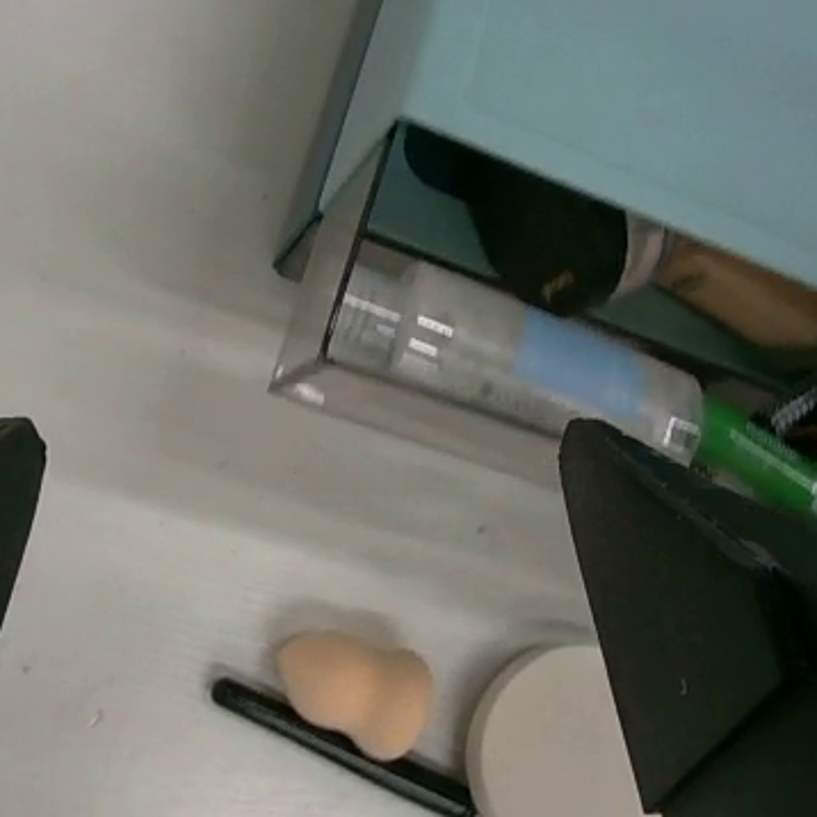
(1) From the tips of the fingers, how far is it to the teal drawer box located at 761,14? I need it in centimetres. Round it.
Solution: 19 cm
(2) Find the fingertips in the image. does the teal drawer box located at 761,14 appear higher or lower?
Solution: higher
